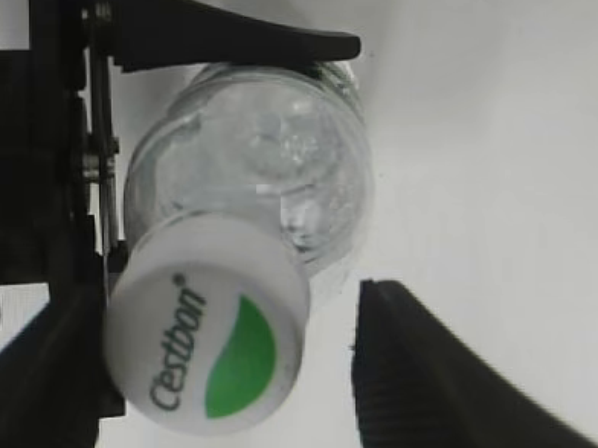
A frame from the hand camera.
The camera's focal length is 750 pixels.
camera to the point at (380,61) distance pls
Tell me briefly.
Measured from the camera, the point at (380,61) is 0.292 m away.
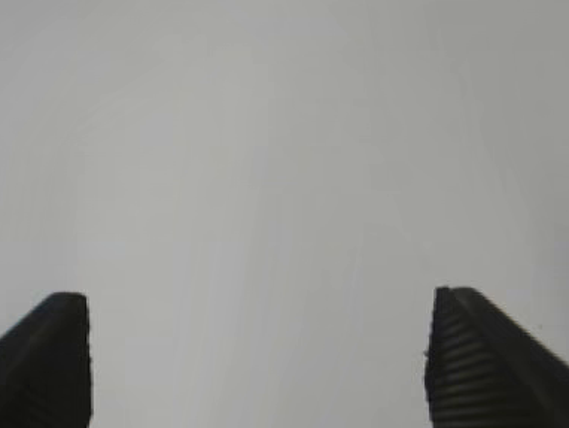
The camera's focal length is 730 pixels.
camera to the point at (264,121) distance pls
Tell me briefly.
Measured from the camera, the point at (264,121) is 0.426 m away.
